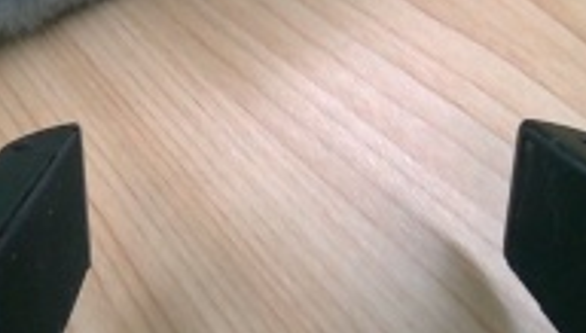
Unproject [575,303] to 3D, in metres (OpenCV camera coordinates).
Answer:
(0.034, 0.016, 0.084)

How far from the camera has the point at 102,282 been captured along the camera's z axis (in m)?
0.117

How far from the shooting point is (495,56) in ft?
0.451

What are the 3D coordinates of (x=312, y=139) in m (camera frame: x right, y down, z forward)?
(0.004, -0.005, 0.129)

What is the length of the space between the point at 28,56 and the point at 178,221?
5.1cm

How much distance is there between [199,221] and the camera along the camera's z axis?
0.399ft

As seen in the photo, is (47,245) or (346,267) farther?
(346,267)

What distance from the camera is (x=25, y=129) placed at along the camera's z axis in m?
0.129

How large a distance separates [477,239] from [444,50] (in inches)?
1.59

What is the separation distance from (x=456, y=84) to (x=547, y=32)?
0.94 inches

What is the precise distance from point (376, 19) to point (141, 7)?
0.051 m

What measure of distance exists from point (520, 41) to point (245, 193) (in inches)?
2.57

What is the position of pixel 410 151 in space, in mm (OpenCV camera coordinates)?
(22, -3, 128)

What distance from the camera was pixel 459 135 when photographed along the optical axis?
13.0 cm

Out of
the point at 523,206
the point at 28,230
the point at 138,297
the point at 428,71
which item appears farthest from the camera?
the point at 428,71

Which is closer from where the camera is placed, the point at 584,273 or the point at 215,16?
the point at 584,273

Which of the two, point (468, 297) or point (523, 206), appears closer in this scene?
point (523, 206)

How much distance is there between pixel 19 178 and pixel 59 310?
0.057 ft

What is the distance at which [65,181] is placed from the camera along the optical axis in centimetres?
8.3

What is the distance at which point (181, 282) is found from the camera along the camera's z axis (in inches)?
4.61

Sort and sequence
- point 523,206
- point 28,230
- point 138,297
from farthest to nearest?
point 138,297, point 523,206, point 28,230

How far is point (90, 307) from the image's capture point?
11.5cm

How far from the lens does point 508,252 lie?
0.383ft
